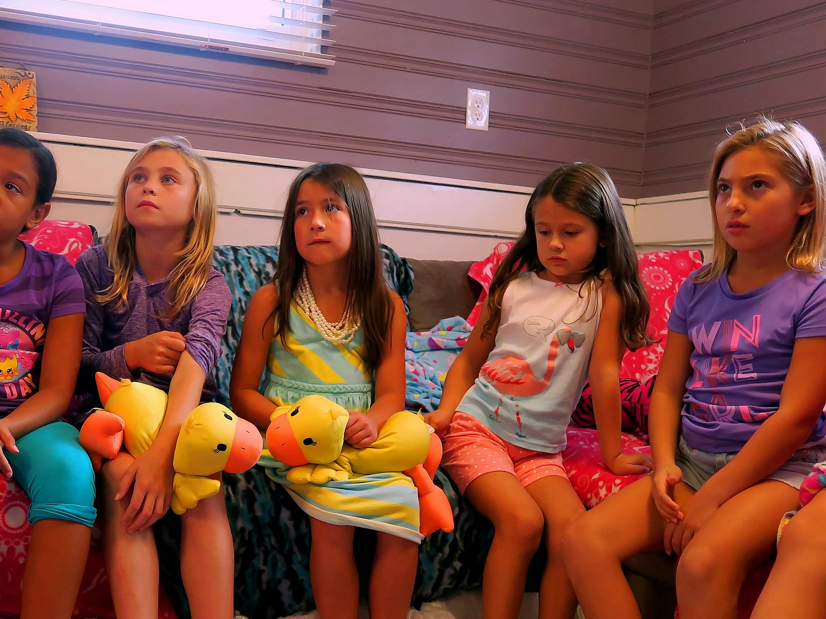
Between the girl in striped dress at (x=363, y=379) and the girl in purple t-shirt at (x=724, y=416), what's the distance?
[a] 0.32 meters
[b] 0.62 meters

b

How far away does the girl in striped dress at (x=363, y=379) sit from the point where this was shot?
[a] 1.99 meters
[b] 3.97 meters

a

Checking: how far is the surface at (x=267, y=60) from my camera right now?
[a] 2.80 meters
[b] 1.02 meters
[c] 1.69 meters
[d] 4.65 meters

a

